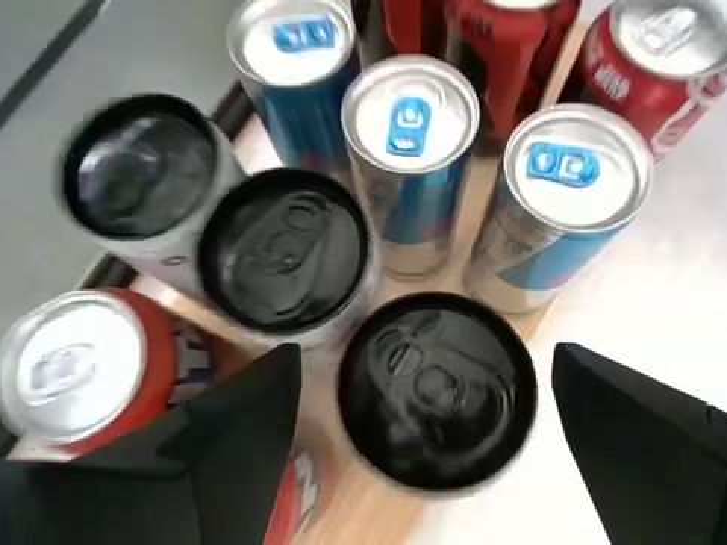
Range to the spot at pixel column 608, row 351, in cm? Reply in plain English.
The range from the camera to the spot at pixel column 608, row 351 is 32.1cm.

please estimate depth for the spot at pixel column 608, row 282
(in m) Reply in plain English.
Looking through the camera, the spot at pixel column 608, row 282 is about 0.335m away.

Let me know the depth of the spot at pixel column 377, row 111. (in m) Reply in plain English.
From the viewpoint of this photo, the spot at pixel column 377, row 111 is 0.191m away.

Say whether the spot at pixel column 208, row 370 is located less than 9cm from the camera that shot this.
No.

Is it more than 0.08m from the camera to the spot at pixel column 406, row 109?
Yes.

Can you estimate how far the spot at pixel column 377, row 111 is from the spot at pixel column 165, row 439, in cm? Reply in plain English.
The vector from the spot at pixel column 165, row 439 to the spot at pixel column 377, row 111 has a length of 15.6cm.

